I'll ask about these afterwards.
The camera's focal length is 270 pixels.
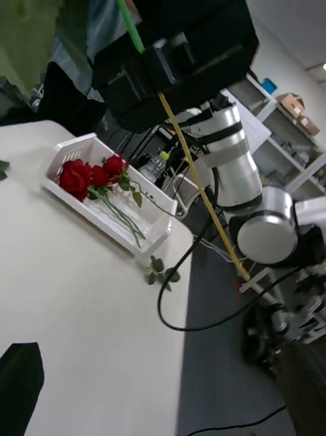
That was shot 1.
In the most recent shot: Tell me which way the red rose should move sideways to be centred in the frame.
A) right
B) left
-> A
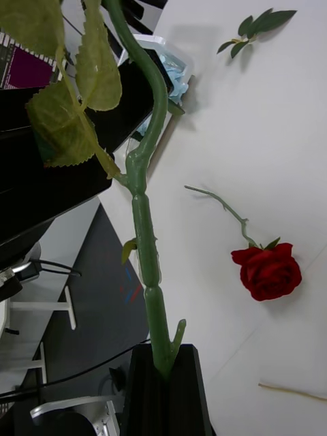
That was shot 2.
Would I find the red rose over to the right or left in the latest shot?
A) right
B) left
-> A
